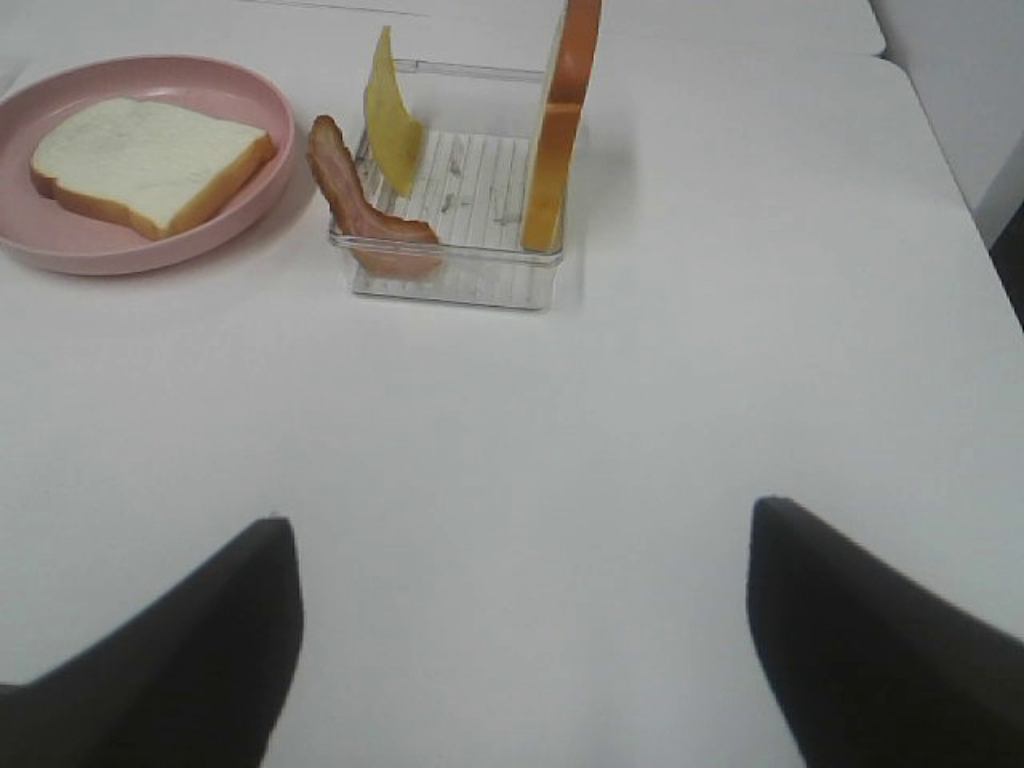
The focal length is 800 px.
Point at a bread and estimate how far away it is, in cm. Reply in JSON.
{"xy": [148, 167], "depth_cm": 49.7}
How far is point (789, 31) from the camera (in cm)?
68.9
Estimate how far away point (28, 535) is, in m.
0.366
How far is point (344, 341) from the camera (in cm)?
44.8
